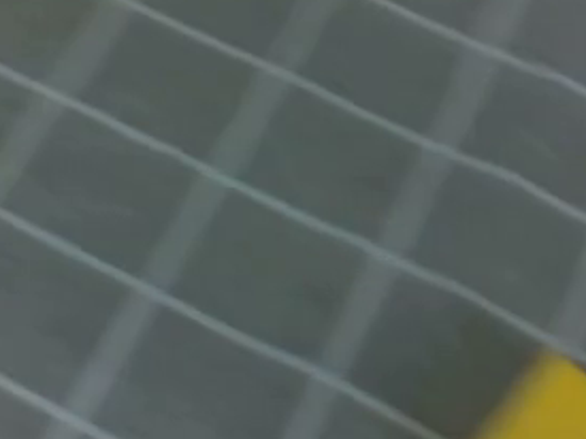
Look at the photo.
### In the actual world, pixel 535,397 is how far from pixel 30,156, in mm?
144

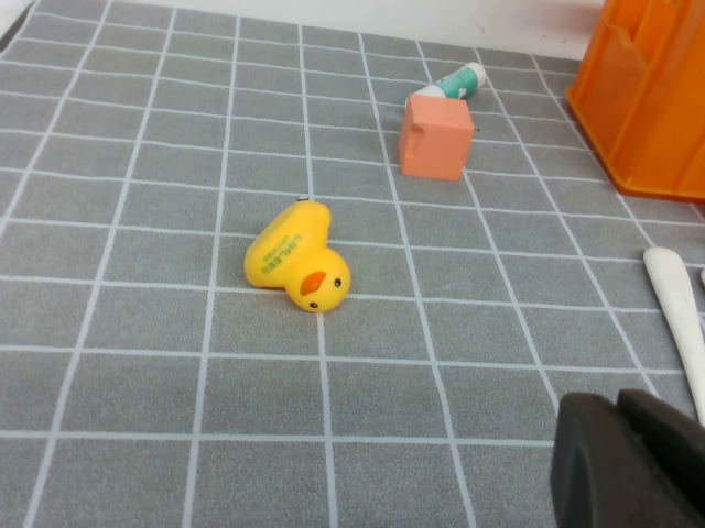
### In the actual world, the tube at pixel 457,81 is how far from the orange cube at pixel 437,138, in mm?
113

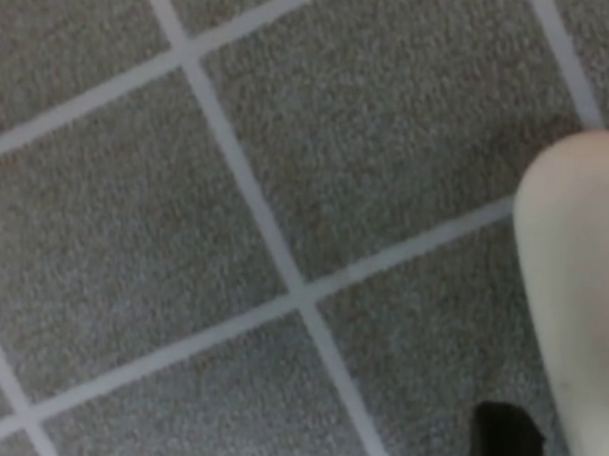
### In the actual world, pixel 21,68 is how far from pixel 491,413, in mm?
88

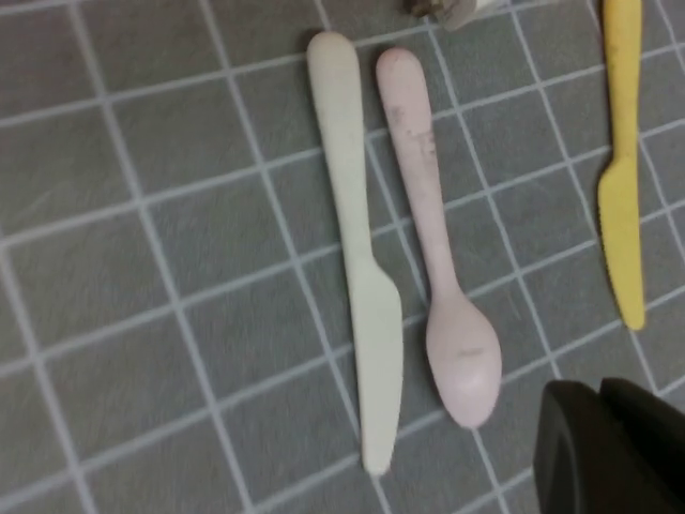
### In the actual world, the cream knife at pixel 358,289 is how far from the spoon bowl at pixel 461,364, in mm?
53

